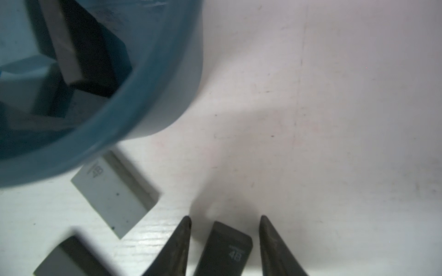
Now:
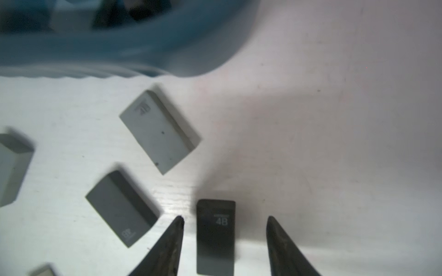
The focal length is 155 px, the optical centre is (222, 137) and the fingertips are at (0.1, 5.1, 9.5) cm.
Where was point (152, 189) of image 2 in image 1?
[112, 252]
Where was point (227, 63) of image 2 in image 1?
[182, 117]
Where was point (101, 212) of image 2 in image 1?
out of view
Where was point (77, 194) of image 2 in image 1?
[27, 268]
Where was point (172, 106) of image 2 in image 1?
[129, 162]
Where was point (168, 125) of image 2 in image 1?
[123, 186]
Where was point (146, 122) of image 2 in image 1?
[99, 184]
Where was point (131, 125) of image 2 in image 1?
[84, 190]
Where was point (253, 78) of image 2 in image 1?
[208, 129]
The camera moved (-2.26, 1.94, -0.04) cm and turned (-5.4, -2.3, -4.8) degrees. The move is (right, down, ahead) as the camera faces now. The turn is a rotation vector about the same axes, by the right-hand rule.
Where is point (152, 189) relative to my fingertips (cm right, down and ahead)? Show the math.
Same point in image 1: (112, 252)
Lens distortion: small
Without the rotation = (112, 252) rotated by (5.4, 2.3, 4.8) degrees = (119, 220)
Disparity in x = 119 − 152 = -33 px
Pixels from centre = 119 − 222 = -103 px
Depth = (focal length × move right − pixels from centre × move ahead) / disparity = (155 × (-2.26) − (-103) × (-0.04)) / (-33) = (-350.3 − 4.12) / (-33) = -354.42 / (-33) = 10.7 cm
Right of the camera ≈ -4.8 cm
Down from the camera ≈ 3.4 cm
From the fingertips = (right, down, depth) − fingertips = (-4.8, 3.4, 10.7) − (0.1, 5.1, 9.5) = (-4.9, -1.7, 1.2) cm
Between the fingers? no
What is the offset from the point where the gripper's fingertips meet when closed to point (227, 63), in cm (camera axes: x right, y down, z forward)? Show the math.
Same point in image 1: (182, 117)
Lens distortion: small
Without the rotation = (182, 117) rotated by (5.4, 2.3, 4.8) degrees = (190, 99)
Disparity in x = 190 − 227 = -37 px
Pixels from centre = 190 − 222 = -32 px
Depth = (focal length × move right − pixels from centre × move ahead) / disparity = (155 × (-2.26) − (-32) × (-0.04)) / (-37) = (-350.3 − 1.28) / (-37) = -351.58 / (-37) = 9.5 cm
Right of the camera ≈ 0.3 cm
Down from the camera ≈ -4.2 cm
From the fingertips = (right, down, depth) − fingertips = (0.3, -4.2, 9.5) − (0.1, 5.1, 9.5) = (0.2, -9.3, 0.0) cm
Between the fingers? no
